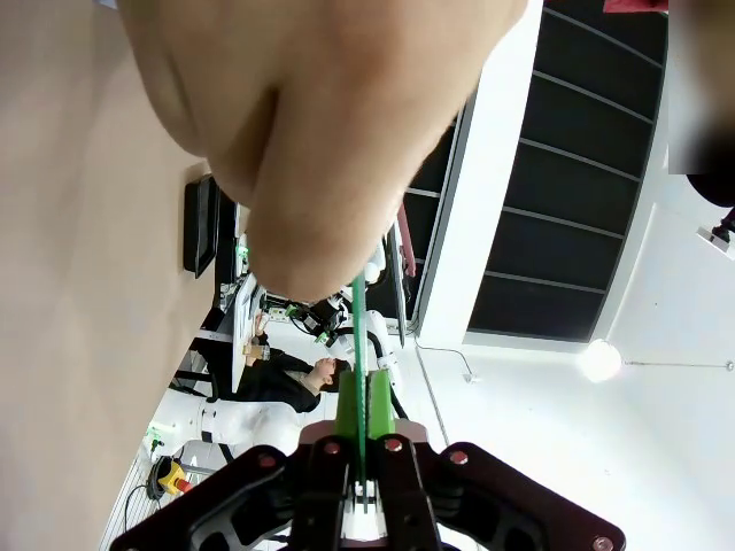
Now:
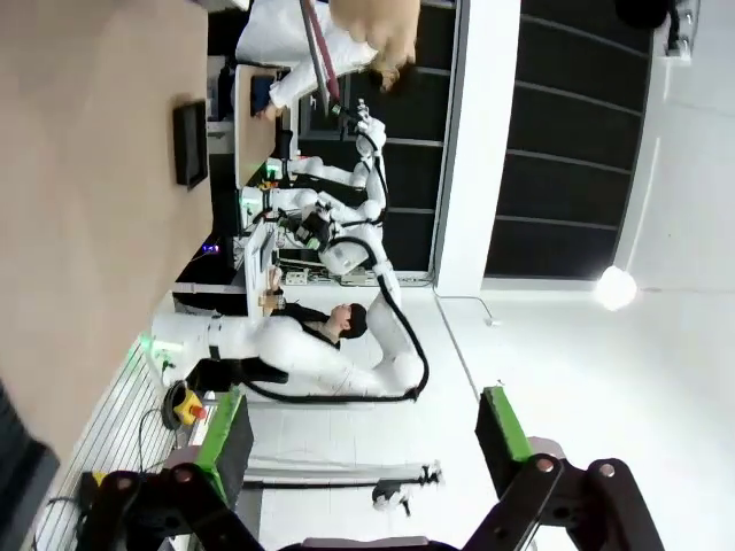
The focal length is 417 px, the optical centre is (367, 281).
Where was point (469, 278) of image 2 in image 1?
[451, 331]
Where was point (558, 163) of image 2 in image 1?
[552, 224]
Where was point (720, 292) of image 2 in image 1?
[702, 363]
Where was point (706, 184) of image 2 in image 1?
[698, 256]
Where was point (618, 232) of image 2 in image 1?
[604, 296]
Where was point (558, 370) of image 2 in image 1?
[534, 431]
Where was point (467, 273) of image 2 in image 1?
[451, 326]
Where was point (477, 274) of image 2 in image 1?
[460, 328]
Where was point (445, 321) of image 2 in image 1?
[424, 374]
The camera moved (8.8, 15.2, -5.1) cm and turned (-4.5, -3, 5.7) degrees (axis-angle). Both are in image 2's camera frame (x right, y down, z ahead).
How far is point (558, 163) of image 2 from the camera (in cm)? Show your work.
In image 1: (552, 224)
Lens distortion: too large to triangulate
Estimated depth ≈ 496.0 cm
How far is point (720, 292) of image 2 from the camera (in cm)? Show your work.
In image 1: (702, 363)
Lens distortion: too large to triangulate
Estimated depth ≈ 353.6 cm
